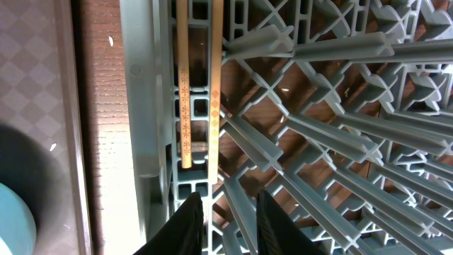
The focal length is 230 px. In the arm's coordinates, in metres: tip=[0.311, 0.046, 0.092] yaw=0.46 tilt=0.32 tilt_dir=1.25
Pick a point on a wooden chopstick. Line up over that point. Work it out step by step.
Wooden chopstick: pixel (185, 81)
Where the gripper would land: (198, 147)
Offset right in the picture: about -0.010 m
Offset up in the picture: about 0.053 m
Picture right, in the arm's axes = (cos(yaw), sin(yaw)) = (cos(0.46), sin(0.46)) = (0.896, 0.444)
Picture up, in the arm's axes = (-sin(yaw), cos(yaw)) = (-0.444, 0.896)
Move = offset right * picture right + offset up * picture up = -0.010 * (0.896, 0.444) + 0.053 * (-0.444, 0.896) = (-0.032, 0.043) m
Target = tip + move = (0.311, 0.046) + (-0.032, 0.043) = (0.279, 0.089) m
Length of the move = sqrt((-0.032)^2 + 0.043^2) = 0.054 m
Lined up to begin with (within 0.02 m)? 0.054 >= 0.02, so no
